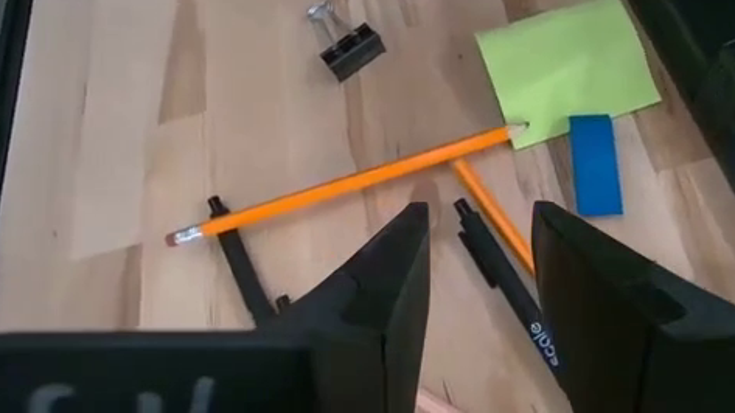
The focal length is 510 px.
width (the small blue block at (594, 165)) (cm): 2.0
the small blue block at (594, 165) length estimate (cm): 4.9
the orange pencil at (353, 183) z-depth (cm): 24.8
